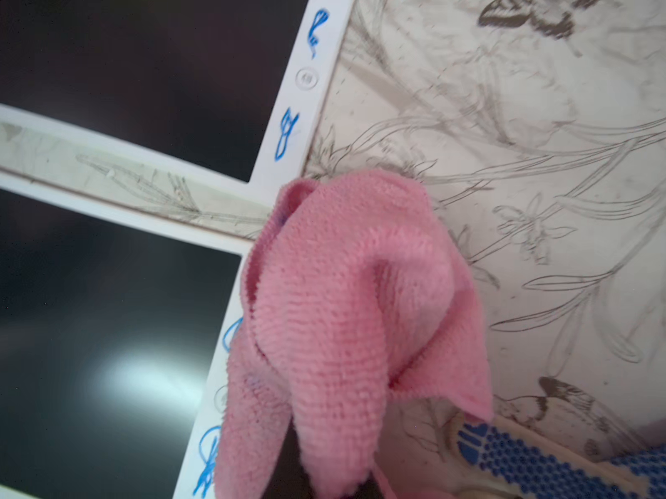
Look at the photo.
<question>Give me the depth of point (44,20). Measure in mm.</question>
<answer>172</answer>
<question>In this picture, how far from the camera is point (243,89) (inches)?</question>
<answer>6.7</answer>
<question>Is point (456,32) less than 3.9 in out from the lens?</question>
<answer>Nope.</answer>
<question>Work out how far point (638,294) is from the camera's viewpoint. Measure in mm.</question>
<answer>167</answer>
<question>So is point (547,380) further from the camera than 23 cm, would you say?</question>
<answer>Nope.</answer>
